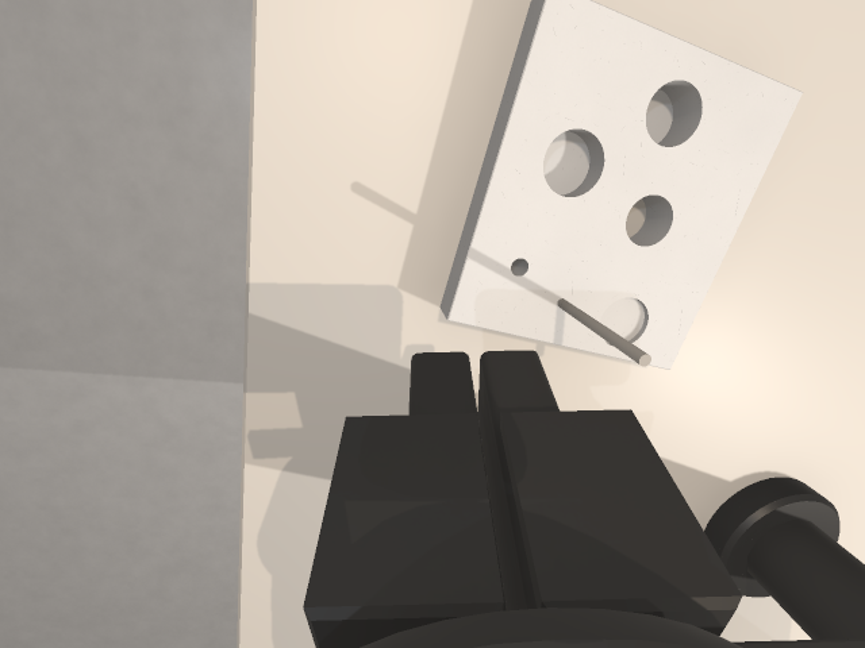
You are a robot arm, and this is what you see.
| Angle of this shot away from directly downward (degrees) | 22 |
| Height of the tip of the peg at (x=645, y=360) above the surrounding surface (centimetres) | 7 |
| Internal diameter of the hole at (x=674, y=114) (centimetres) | 3 |
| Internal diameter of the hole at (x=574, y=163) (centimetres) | 3 |
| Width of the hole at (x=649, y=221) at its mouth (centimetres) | 2 |
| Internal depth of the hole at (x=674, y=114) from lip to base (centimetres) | 2 |
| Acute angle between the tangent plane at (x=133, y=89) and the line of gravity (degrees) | 90 |
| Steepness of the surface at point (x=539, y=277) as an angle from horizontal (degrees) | 0 |
